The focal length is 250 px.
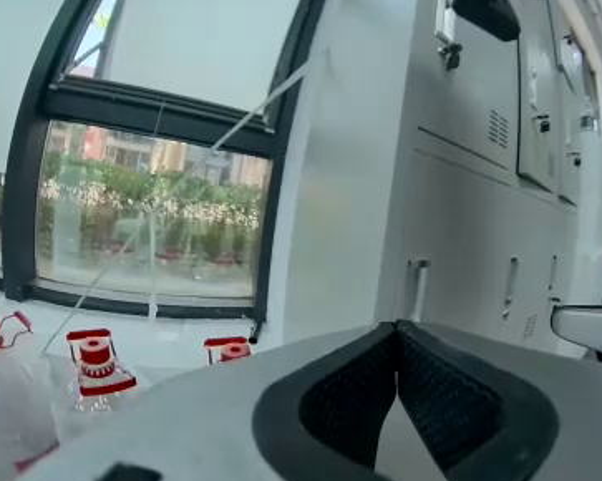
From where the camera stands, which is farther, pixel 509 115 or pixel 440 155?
pixel 509 115

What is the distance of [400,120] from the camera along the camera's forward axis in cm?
26.7

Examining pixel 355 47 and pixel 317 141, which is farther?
pixel 317 141

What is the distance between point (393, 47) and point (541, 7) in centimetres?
74.2

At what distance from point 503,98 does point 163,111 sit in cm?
98.4

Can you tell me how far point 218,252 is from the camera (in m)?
0.985

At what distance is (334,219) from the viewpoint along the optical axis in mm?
432

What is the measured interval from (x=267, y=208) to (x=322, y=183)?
436 millimetres

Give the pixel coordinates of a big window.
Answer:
(163, 158)

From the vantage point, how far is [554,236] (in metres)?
0.463

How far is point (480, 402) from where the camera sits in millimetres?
55

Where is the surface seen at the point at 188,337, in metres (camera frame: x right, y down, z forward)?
(-0.372, 0.314, 0.829)

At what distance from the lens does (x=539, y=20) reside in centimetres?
33.5

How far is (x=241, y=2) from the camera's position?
0.799 metres

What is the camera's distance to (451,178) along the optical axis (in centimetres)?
30.7

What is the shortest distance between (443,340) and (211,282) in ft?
3.302

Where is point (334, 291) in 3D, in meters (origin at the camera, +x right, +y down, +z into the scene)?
(0.052, 0.083, 0.413)

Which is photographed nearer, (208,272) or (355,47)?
(355,47)
